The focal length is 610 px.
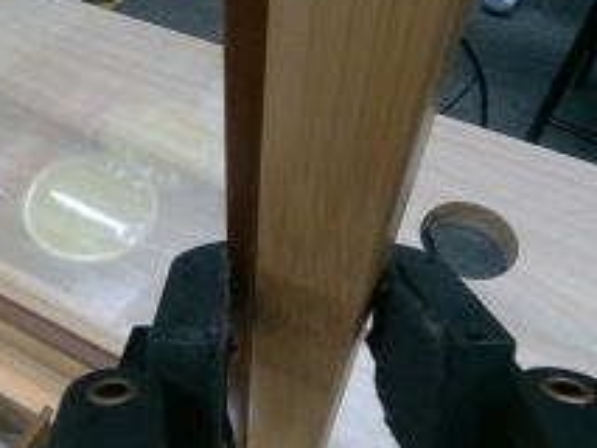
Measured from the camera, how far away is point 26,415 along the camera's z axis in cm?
18.3

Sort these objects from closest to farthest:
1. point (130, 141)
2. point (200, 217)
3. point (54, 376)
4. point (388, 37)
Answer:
1. point (388, 37)
2. point (54, 376)
3. point (200, 217)
4. point (130, 141)

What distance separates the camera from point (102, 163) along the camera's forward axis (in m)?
0.342

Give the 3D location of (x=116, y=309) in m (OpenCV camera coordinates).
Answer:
(-0.087, 0.041, 0.284)

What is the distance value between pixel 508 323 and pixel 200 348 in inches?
10.07

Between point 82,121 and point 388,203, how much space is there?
13.05 inches

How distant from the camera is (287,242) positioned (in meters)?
0.074

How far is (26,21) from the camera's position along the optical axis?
0.420m

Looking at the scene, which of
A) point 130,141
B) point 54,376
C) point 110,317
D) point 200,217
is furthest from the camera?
point 130,141

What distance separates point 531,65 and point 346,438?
1.385 metres

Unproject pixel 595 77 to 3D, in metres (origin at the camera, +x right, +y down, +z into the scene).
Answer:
(0.667, -0.331, 1.446)

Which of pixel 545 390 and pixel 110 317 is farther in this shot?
pixel 110 317

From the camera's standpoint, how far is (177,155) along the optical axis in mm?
349

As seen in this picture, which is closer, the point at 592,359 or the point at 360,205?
the point at 360,205

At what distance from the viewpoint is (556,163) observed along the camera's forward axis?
0.364m

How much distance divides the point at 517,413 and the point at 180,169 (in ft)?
0.966

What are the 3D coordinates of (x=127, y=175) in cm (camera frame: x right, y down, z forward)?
(-9.6, -2.7, 33.7)

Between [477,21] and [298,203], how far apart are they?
163.0cm

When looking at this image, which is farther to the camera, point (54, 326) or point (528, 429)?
point (54, 326)

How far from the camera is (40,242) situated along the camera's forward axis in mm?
306

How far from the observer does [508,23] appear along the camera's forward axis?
5.116 ft

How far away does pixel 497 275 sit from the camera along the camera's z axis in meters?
0.315

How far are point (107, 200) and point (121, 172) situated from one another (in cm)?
2.2
